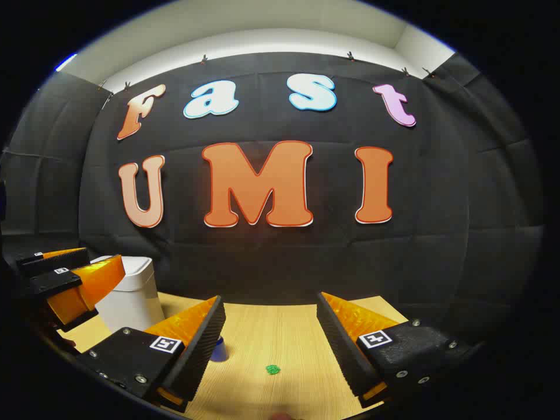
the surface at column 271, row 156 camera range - 614 mm
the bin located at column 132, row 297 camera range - 308 mm
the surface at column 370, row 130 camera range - 616 mm
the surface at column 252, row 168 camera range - 617 mm
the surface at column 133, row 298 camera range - 309 mm
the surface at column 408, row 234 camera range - 646 mm
